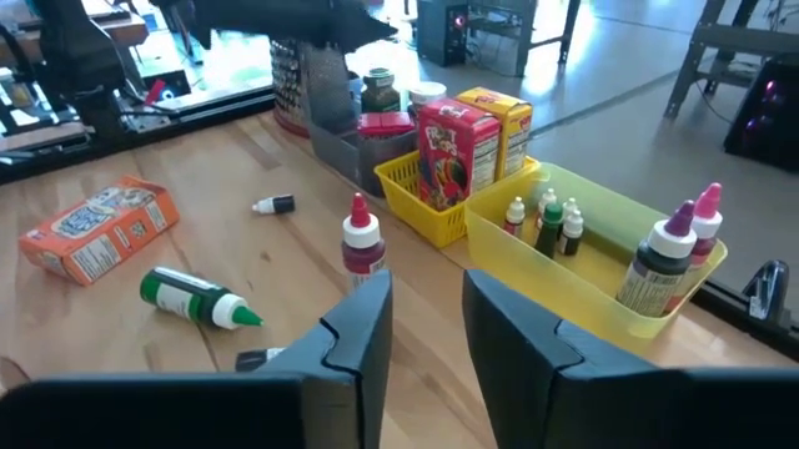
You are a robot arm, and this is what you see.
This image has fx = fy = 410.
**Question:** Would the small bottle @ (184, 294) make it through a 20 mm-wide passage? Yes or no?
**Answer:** No

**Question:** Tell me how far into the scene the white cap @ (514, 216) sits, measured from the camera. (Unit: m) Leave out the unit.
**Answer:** 0.409

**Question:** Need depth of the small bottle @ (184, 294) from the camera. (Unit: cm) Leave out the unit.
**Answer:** 33.7

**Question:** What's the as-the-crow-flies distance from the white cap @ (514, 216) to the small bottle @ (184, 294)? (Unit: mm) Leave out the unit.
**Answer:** 313

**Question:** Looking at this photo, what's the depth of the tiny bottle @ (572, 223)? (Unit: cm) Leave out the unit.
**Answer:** 38.6

